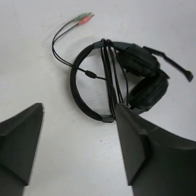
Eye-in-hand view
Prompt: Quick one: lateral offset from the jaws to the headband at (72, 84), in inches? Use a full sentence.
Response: Centering the tool tip on the headband at (72, 84) calls for a sideways translation of 1.0 inches to the left.

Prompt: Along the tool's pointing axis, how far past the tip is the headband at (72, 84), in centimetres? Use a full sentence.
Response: Measured along the approach axis, the fingertips are short of the headband at (72, 84) by 15.4 centimetres.

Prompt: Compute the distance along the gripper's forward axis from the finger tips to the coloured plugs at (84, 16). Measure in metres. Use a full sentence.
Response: Looking down the gripper's axis, the fingertips are behind the coloured plugs at (84, 16) by 0.289 metres.

